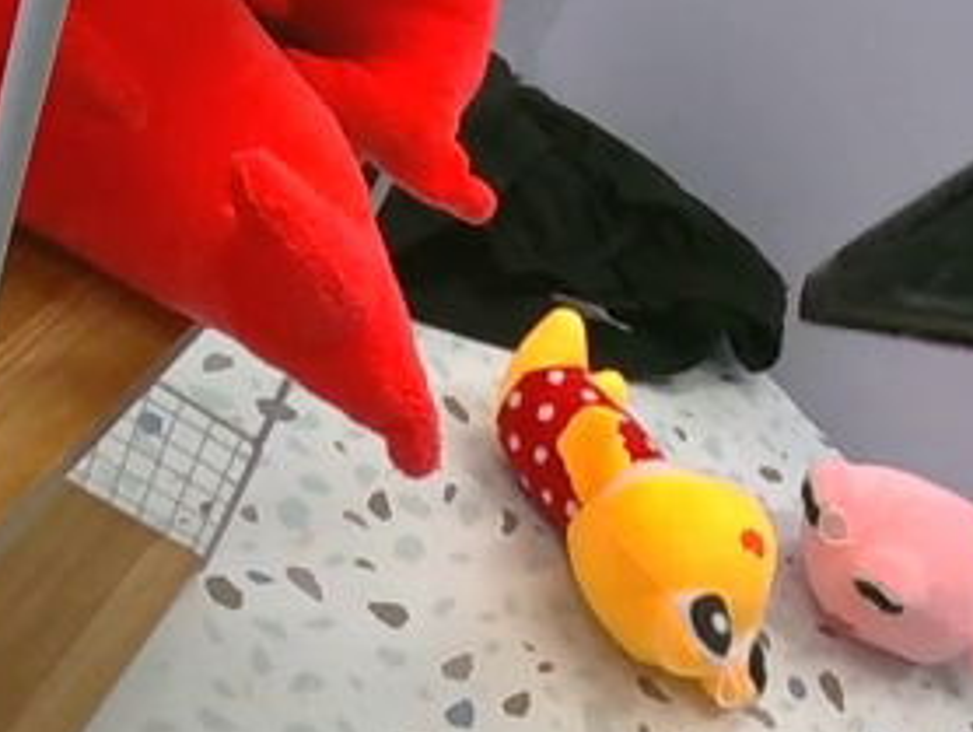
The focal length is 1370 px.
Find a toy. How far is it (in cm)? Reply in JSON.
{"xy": [673, 551], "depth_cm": 60.7}
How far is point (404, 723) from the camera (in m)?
0.565
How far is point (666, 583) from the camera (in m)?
0.603
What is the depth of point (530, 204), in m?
0.874
